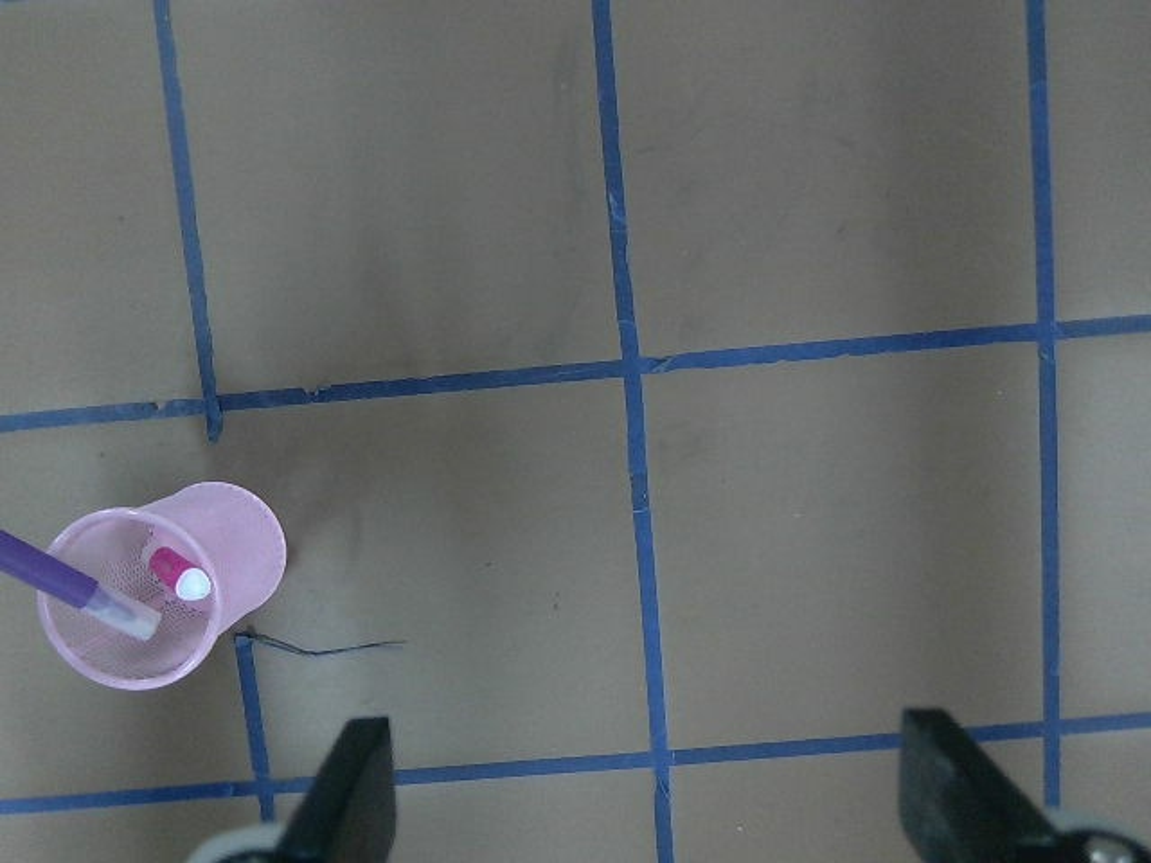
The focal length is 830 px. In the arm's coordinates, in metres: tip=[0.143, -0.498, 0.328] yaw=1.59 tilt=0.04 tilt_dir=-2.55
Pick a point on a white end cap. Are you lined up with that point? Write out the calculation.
White end cap: at (128, 615)
Spot straight below the gripper: (615, 498)
Offset right in the image: about -0.236 m
Offset up in the image: about -0.041 m
Image right, in the arm's axes = (cos(yaw), sin(yaw)) = (cos(1.59), sin(1.59)) = (-0.019, 1.000)
Image up, in the arm's axes = (-sin(yaw), cos(yaw)) = (-1.000, -0.019)
Move = offset right * image right + offset up * image up = -0.236 * (-0.019, 1.000) + (-0.041) * (-1.000, -0.019) = (0.045, -0.235) m
Target = tip + move = (0.143, -0.498) + (0.045, -0.235) = (0.188, -0.733) m
Length of the move = sqrt(0.045^2 + (-0.235)^2) = 0.239 m
Lined up (within 0.02 m)? 0.239 >= 0.02, so no
